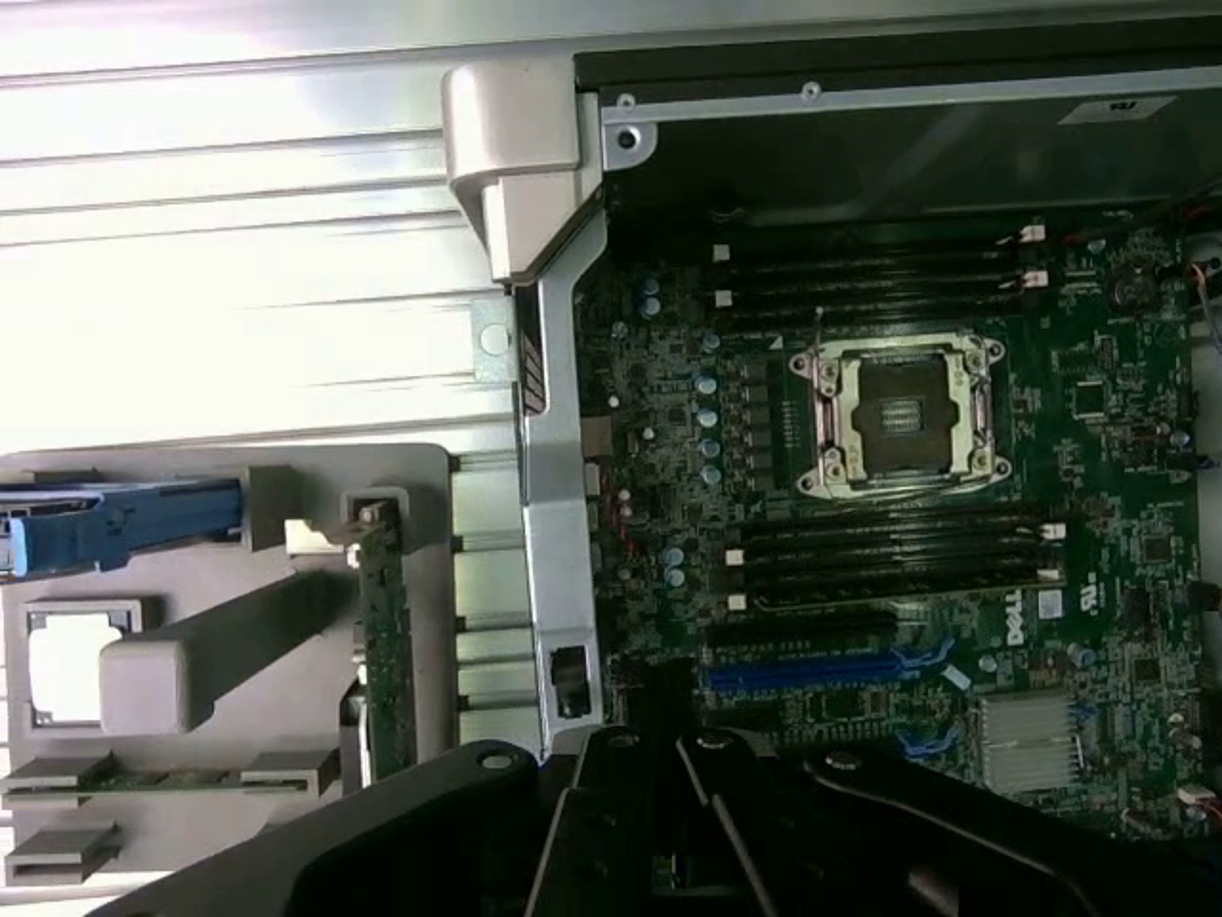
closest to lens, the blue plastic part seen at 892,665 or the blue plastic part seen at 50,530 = the blue plastic part seen at 50,530
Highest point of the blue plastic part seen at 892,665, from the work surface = 1.0 in
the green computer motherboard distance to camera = 13.7 in
